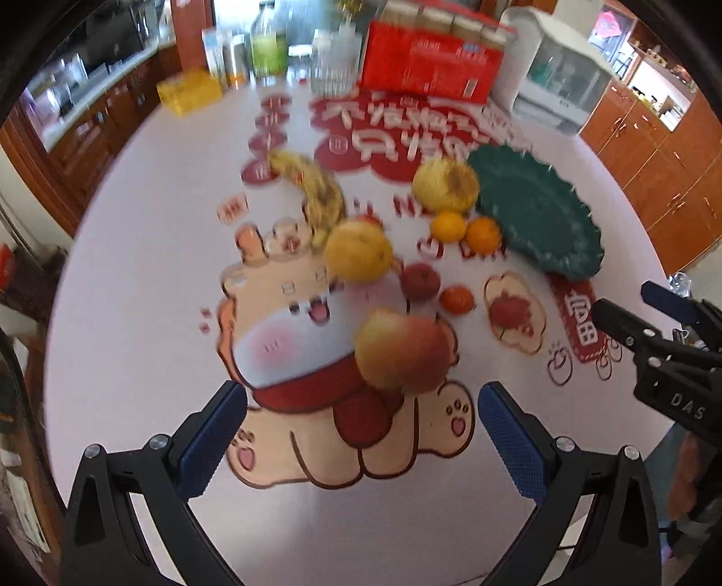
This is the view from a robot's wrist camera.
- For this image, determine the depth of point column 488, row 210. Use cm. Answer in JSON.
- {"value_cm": 27.1}
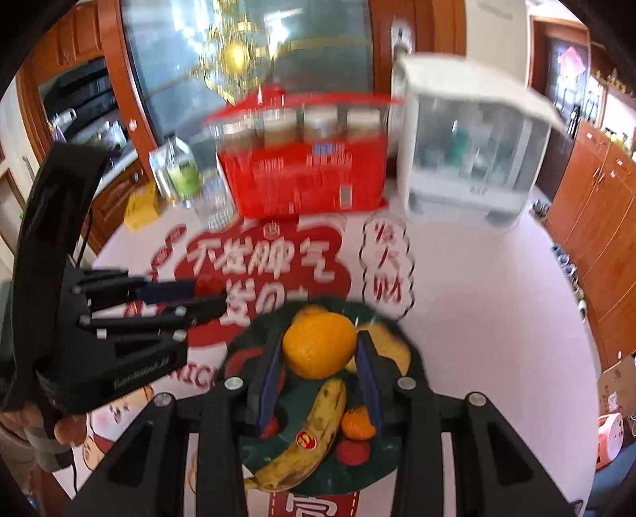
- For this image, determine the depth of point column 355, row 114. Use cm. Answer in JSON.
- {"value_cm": 31.9}
